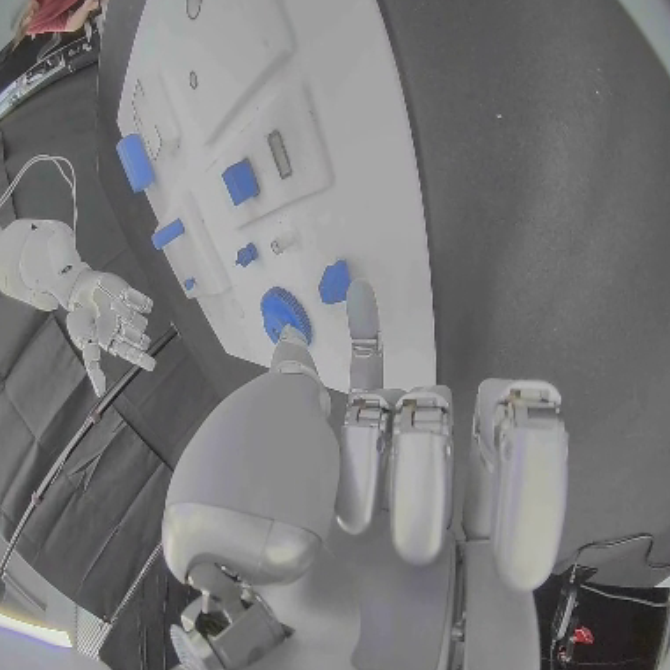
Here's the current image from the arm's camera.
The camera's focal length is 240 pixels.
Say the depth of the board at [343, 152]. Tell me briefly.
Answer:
Roughly 12 cm.
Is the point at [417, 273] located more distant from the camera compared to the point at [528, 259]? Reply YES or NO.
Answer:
YES
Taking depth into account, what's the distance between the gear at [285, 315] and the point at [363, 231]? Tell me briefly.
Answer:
About 10 cm.
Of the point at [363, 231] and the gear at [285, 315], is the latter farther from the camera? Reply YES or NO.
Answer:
YES
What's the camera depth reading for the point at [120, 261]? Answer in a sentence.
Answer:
The point at [120, 261] sits about 75 cm away.
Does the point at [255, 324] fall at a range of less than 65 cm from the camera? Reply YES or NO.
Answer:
YES
